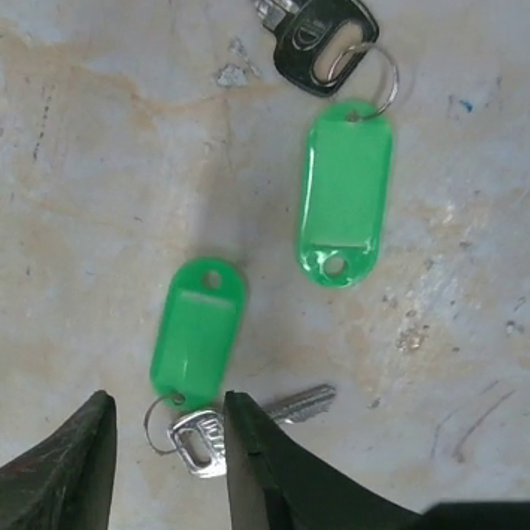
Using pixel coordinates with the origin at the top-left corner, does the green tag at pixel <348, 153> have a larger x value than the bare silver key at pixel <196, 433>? yes
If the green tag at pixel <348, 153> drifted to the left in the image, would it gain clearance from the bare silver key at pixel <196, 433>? no
